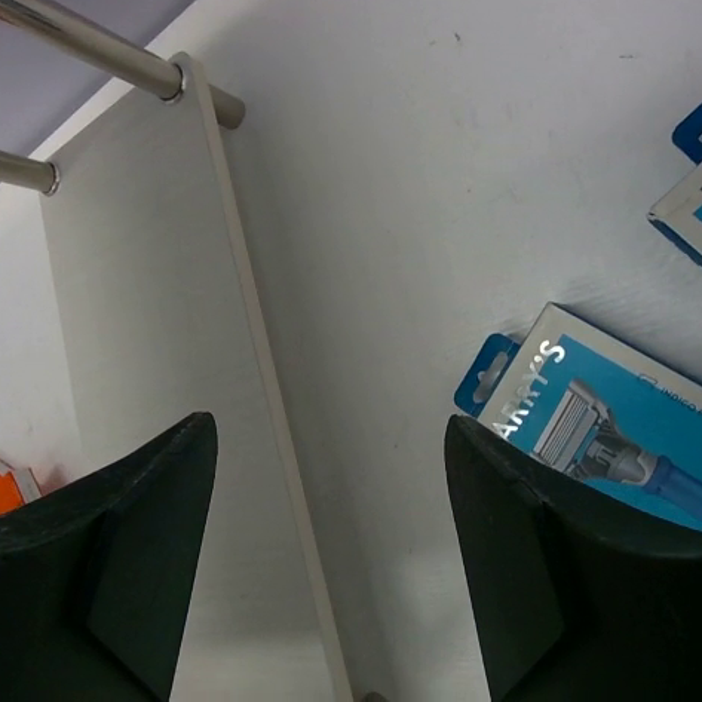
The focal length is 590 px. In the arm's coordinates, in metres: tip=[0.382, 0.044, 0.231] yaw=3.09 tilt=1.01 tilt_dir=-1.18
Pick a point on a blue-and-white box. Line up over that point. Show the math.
Blue-and-white box: at (589, 405)
Spot straight below the gripper: (531, 381)
Error right in the picture ≈ 0.030 m
Error up in the picture ≈ -0.011 m
Picture right, in the arm's axes = (cos(yaw), sin(yaw)) = (cos(3.09), sin(3.09)) = (-0.999, 0.052)
Picture up, in the arm's axes = (-sin(yaw), cos(yaw)) = (-0.052, -0.999)
Move = error right × picture right + error up × picture up = 0.030 × (-0.999, 0.052) + (-0.011) × (-0.052, -0.999) = (-0.029, 0.013) m
Goal = tip + move = (0.382, 0.044) + (-0.029, 0.013) = (0.353, 0.057) m
Length of the move = √((-0.029)² + 0.013²) = 0.032 m
Already lined up (within 0.02 m)? 0.032 ≥ 0.02, so no
